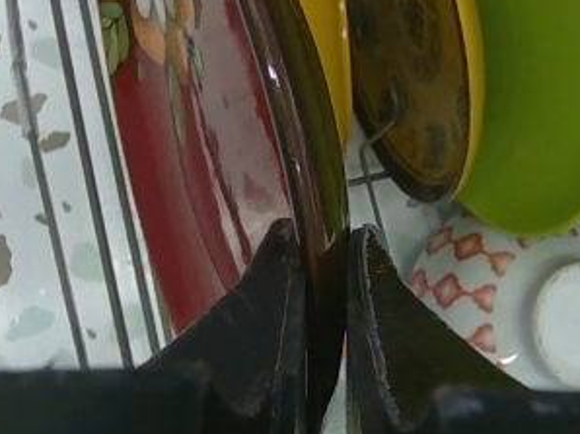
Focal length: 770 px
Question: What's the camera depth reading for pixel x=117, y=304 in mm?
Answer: 347mm

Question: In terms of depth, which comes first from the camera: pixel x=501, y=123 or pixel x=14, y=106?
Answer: pixel x=501, y=123

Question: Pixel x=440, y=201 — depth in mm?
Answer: 292mm

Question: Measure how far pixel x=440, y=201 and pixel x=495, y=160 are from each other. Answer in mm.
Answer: 31mm

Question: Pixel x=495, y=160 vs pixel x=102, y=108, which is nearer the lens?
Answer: pixel x=495, y=160

